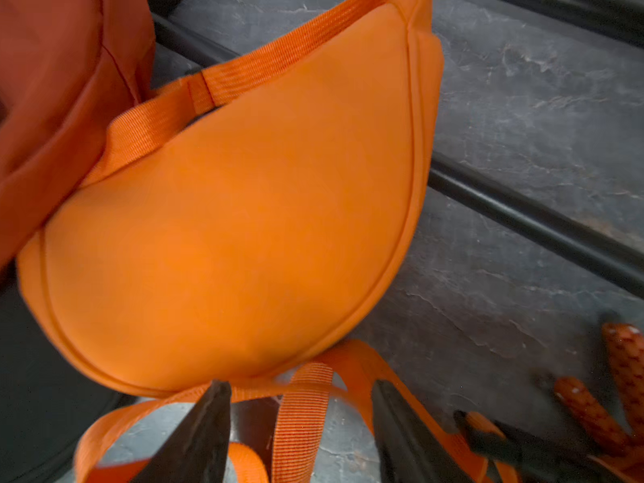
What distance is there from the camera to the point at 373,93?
0.15 meters

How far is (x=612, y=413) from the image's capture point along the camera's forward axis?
0.17 meters

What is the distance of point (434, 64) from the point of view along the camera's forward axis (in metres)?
0.15

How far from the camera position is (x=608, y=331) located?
0.566 ft

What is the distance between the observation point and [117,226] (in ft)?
0.51

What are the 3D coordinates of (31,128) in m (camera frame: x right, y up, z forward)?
(-0.171, 0.062, 0.145)

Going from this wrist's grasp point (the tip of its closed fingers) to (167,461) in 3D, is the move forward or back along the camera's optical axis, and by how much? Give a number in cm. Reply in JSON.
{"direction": "back", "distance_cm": 3.6}

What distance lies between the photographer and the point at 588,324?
7.13 inches

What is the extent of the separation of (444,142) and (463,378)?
155 mm

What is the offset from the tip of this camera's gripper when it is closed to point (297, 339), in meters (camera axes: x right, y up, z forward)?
(-0.005, 0.007, 0.031)

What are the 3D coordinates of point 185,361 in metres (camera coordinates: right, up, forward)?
(-0.068, -0.056, 0.129)

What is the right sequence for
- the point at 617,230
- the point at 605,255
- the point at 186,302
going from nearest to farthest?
the point at 186,302
the point at 605,255
the point at 617,230

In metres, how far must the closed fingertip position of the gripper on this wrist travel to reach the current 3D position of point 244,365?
0.04

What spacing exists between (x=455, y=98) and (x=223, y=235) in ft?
0.68

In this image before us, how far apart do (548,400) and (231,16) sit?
14.66 inches

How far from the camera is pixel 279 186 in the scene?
0.14 m

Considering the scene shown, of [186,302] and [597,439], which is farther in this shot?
[597,439]

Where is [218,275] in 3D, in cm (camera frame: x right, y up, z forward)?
(-5.4, -1.7, 13.4)

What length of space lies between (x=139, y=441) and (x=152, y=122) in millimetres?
192

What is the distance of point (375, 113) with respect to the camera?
0.481 feet

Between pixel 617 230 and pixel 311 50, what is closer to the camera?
pixel 311 50

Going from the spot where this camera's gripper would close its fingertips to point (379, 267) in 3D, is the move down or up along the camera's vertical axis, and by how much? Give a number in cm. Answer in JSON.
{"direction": "up", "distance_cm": 3.9}

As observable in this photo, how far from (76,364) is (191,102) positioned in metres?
0.17

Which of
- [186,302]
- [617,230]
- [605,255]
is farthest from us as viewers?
[617,230]

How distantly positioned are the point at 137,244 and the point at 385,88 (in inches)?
6.34

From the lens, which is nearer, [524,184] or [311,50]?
[311,50]

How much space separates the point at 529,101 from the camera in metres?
0.22
